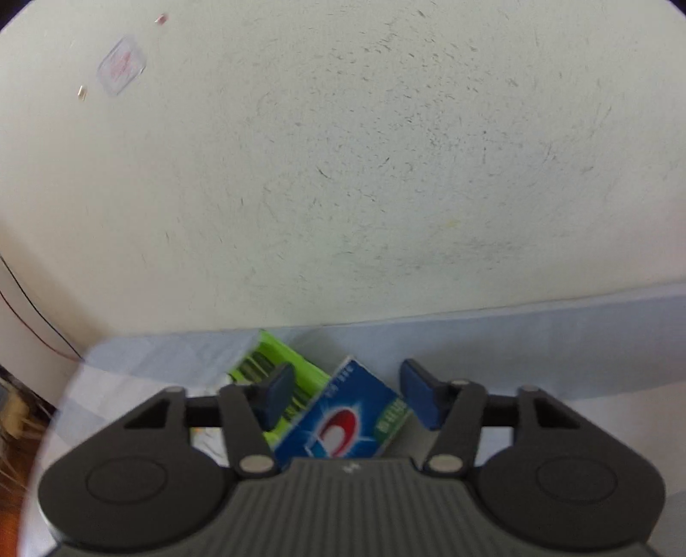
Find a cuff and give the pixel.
I can't tell, because I don't see any cuff.

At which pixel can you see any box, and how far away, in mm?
(x=343, y=422), 130 millimetres

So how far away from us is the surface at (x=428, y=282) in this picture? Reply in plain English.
Around 182 millimetres.

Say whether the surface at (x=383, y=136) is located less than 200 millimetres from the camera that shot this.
yes

